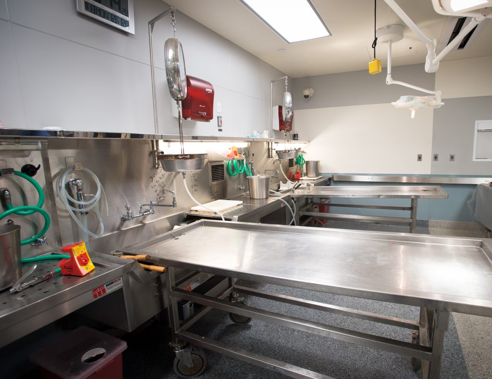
Question: In this picture, how far from the camera is the stainless steel bowl @ x=182, y=162? [feet]
Answer: around 7.3 ft

Question: Judging from the image, how far is the stainless steel autopsy table @ x=365, y=194 from the stainless steel bowl @ x=182, y=162? [feet]
Answer: around 8.4 ft

Question: Compute the depth of the red paper towel dispenser @ x=198, y=100 in camera coordinates. [feet]
Answer: around 9.6 ft

Question: Which object lies further away from the lens, the clear plastic tubing @ x=86, y=204 or the stainless steel autopsy table @ x=365, y=194?
Answer: the stainless steel autopsy table

Question: Q: distance between the red paper towel dispenser @ x=198, y=100 and the clear plastic tubing @ x=86, y=204? [feet]
Answer: around 4.4 ft

